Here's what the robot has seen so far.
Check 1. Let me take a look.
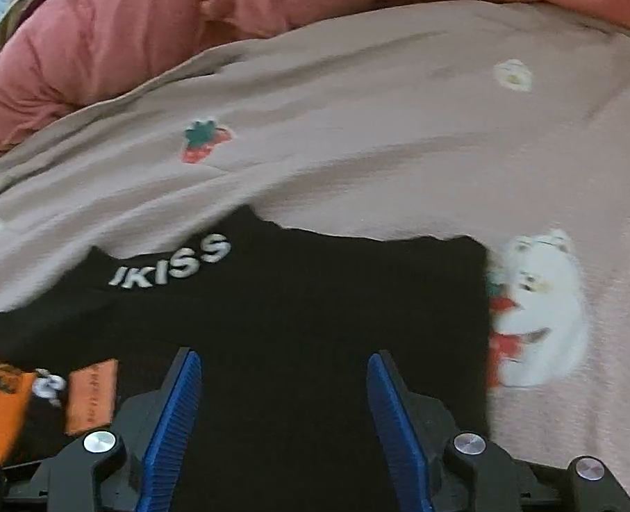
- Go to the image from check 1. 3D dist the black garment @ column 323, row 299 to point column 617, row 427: 16.8cm
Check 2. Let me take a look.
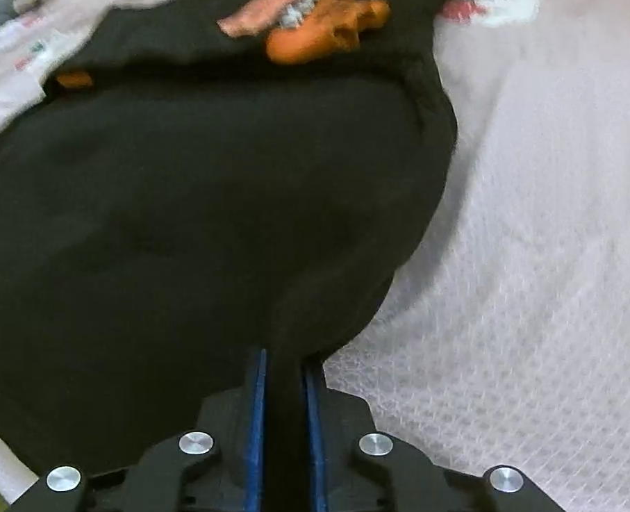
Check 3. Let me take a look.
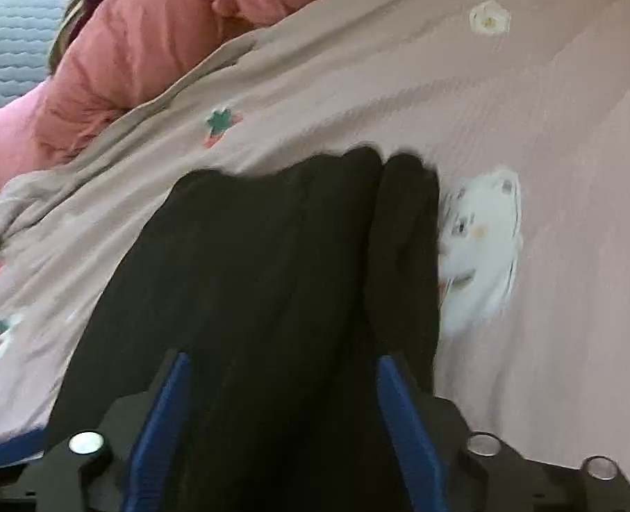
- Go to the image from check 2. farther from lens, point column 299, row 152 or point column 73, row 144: Point column 73, row 144
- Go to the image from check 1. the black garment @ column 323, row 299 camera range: 23.2cm
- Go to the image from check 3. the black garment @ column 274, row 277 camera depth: 19.4cm
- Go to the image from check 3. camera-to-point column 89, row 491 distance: 6.3cm
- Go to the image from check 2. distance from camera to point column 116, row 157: 22.9cm
